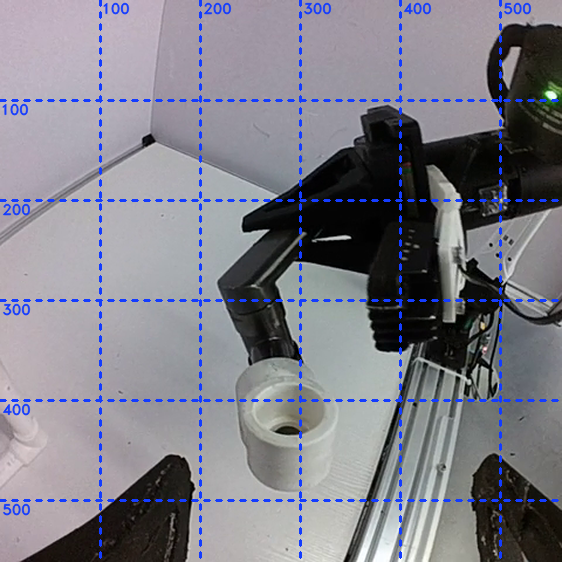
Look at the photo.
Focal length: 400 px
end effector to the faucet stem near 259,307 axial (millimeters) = 95
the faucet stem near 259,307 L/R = left
